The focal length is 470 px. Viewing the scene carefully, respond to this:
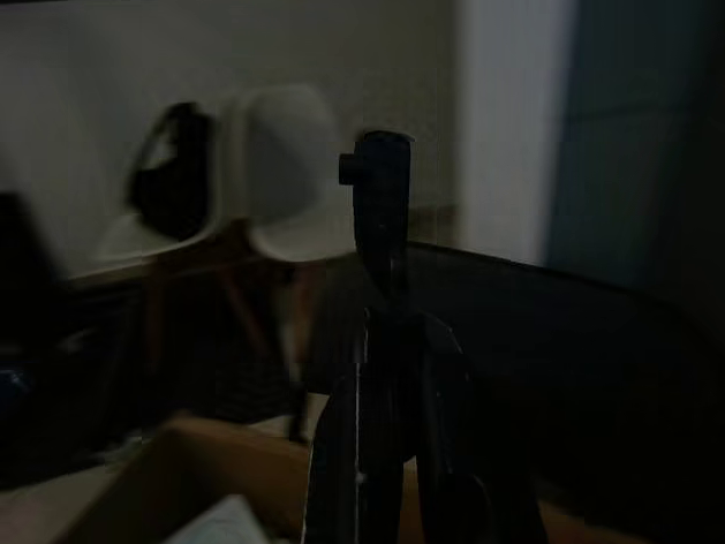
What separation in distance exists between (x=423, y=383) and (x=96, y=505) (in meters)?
0.41

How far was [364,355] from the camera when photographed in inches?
3.56

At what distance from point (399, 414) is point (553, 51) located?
361 mm

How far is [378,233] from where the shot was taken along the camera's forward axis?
0.322 feet

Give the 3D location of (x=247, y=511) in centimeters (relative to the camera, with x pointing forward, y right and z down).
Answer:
(43.4, -10.6, 21.9)

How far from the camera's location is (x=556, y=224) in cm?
41.1

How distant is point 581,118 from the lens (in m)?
0.37

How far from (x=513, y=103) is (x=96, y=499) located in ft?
1.54

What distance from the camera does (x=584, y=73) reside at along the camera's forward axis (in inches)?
13.77

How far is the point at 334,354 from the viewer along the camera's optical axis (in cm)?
45.4

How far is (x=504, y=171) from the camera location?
424 millimetres

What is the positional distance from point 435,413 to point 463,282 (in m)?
0.35

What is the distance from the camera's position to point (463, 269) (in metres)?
0.42

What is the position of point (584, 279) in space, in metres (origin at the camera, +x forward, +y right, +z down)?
(0.366, 0.173, 0.006)

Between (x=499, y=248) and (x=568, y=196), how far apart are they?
0.08 meters

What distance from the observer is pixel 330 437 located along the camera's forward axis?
0.246 feet

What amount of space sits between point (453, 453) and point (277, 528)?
42.8 centimetres

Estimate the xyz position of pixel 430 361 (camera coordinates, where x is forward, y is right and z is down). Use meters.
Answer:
(0.083, 0.012, 0.016)
